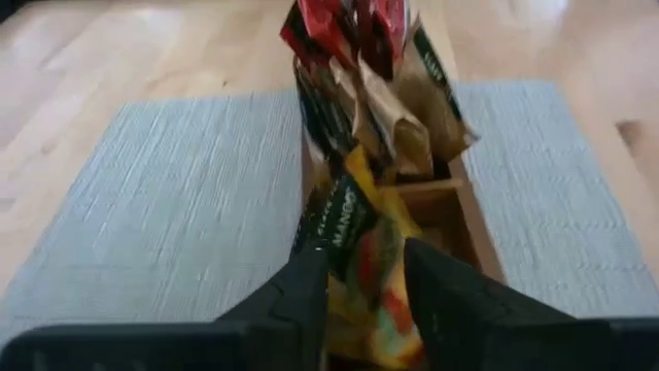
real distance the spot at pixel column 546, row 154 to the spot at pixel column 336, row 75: 6.0 in
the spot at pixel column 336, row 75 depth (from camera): 6.4 in
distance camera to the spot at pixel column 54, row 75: 13.3 in
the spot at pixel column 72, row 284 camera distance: 7.8 in
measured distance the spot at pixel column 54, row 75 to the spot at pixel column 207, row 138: 8.5 in
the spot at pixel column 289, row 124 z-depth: 10.1 in
